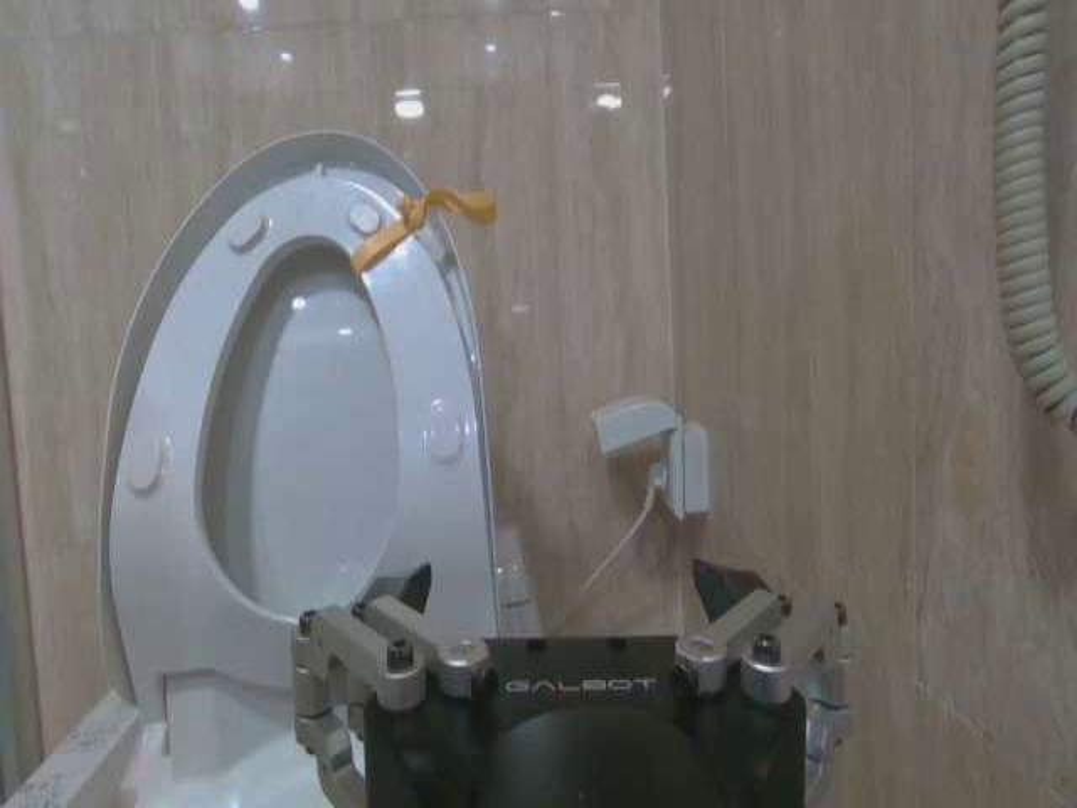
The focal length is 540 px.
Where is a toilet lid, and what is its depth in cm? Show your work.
Pixel: (297, 445)
Edges: (109, 427), (481, 397)
Size in pixels = √((481 − 109)² + (427 − 397)²) = 373 px
Physical size ≈ 38.0 cm
Depth = focal length × physical size / size in pixels = 540 × 38.0 / 373 = 55.0 cm
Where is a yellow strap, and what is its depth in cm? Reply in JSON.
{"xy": [477, 206], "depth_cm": 58.9}
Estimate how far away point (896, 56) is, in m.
0.36
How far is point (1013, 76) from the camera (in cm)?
27.7
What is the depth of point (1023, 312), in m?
0.28
